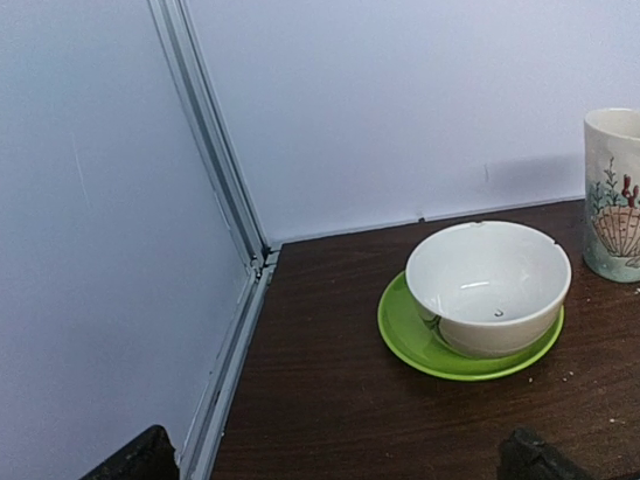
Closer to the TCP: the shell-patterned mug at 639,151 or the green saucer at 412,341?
The green saucer is the nearer one.
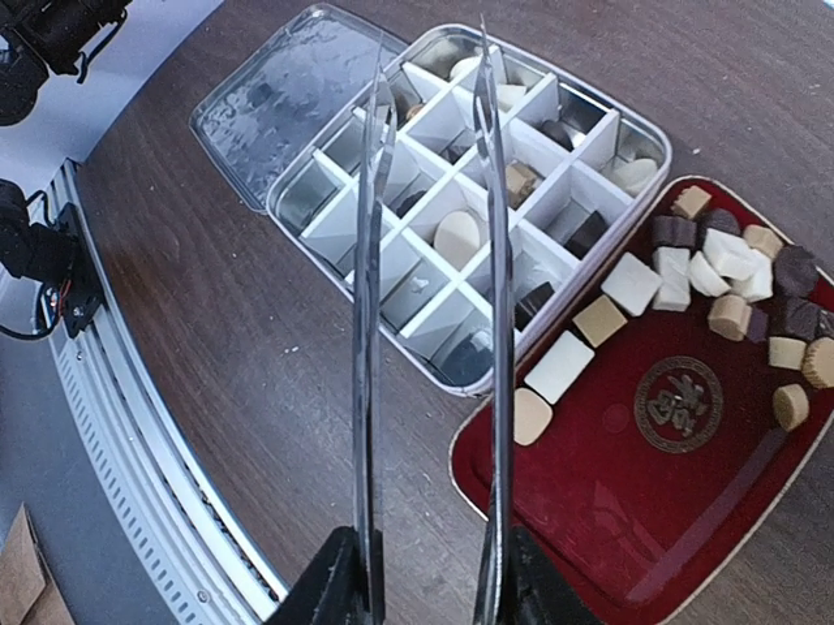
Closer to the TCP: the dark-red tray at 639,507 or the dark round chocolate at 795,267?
The dark-red tray is the nearer one.
